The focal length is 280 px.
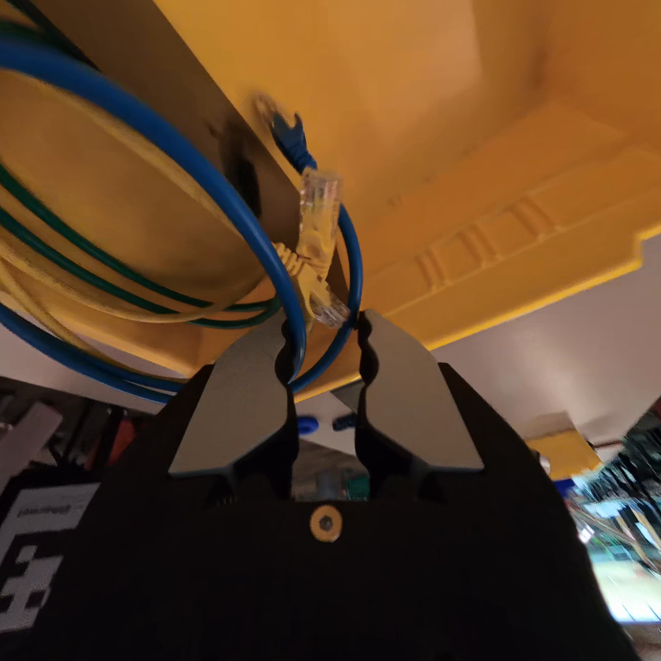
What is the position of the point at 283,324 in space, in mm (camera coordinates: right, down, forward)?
(-20, -2, 115)

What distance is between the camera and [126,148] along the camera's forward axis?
13.9cm

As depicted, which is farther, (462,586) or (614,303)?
(614,303)

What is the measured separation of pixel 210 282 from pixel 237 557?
19.5cm

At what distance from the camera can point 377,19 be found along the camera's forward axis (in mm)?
115

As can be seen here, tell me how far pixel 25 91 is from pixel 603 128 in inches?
9.81

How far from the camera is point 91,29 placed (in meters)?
0.069

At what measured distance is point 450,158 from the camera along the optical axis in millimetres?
160

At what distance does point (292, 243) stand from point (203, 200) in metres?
0.065

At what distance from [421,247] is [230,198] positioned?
0.349 feet

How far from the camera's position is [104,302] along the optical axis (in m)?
0.157

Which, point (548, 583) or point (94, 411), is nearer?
point (548, 583)

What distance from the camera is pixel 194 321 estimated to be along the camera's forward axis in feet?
0.625

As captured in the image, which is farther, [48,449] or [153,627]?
[48,449]

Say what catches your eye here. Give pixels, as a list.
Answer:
- blue cord (296, 322)

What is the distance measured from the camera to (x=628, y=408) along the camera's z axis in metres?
0.749

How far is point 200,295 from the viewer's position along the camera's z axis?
217mm

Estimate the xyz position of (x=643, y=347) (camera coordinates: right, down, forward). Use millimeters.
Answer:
(520, 29, 461)
